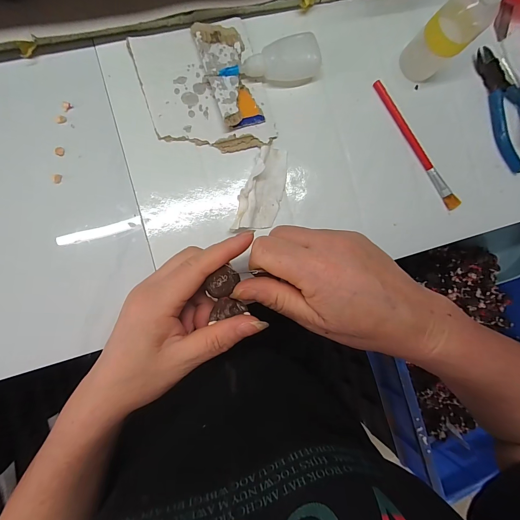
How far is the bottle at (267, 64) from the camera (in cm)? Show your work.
Opposite edges: (225, 76), (319, 49)
True span parallel to the image plane ≈ 8.7 cm
Span in pixels = √((319 − 225)² + (76 − 49)²) = 98 px
Focal length ≈ 290 px
Depth = focal length × true span / span in pixels = 290 × 8.7 / 98 = 25.7 cm
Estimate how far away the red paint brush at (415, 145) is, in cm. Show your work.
Opposite edges: (373, 83), (456, 208)
True span parallel to the image plane ≈ 14.4 cm
Span in pixels = √((456 − 373)² + (208 − 83)²) = 150 px
Depth = focal length × true span / span in pixels = 290 × 14.4 / 150 = 27.8 cm
